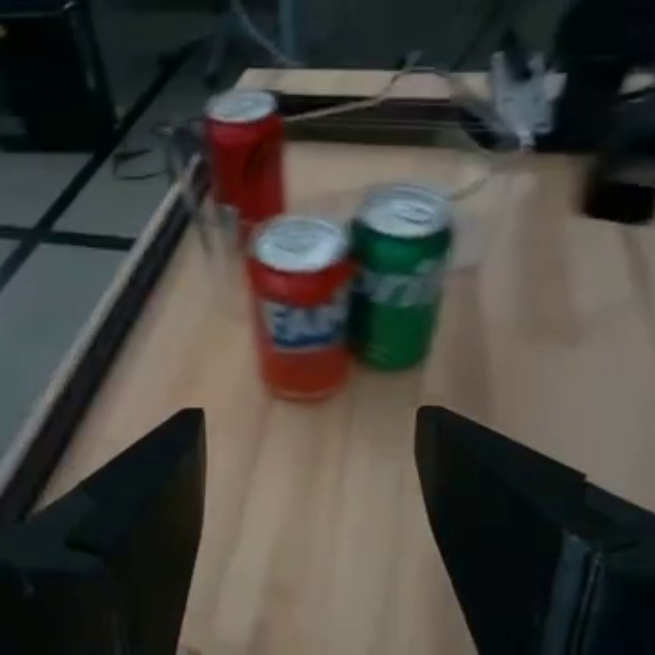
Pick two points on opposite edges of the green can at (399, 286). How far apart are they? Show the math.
Actual span ≈ 12.6 cm
Opposite edges: (396, 368), (403, 185)
Span in pixels = √((403 − 396)² + (368 − 185)²) = 183 px
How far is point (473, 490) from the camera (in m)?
0.082
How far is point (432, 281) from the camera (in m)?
0.361
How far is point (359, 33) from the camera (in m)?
2.885
